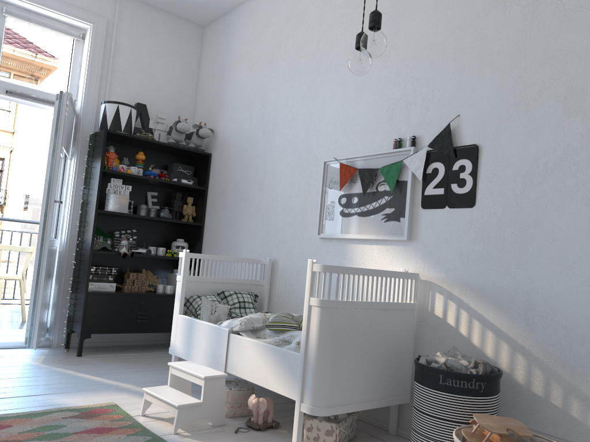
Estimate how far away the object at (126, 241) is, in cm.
415.8
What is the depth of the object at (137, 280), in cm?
419.6
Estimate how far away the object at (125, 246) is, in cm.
389.1
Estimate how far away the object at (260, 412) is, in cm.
247.6
